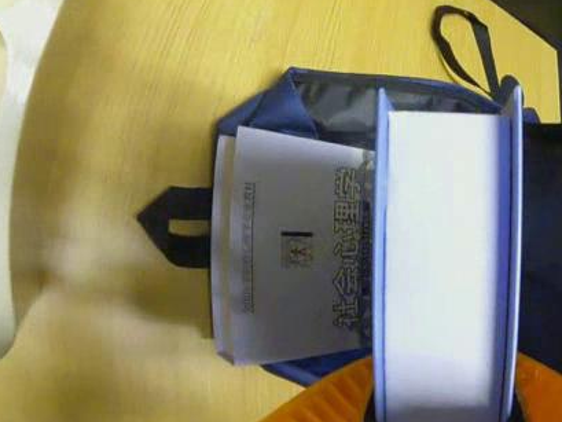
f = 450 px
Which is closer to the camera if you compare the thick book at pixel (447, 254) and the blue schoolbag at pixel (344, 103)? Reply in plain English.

The thick book is nearer.

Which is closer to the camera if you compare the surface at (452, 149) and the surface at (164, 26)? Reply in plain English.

The surface at (452, 149) is nearer.

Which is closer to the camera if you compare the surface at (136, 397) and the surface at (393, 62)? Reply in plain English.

The surface at (136, 397) is nearer.

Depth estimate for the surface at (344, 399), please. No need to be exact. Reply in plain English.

5 inches or so.

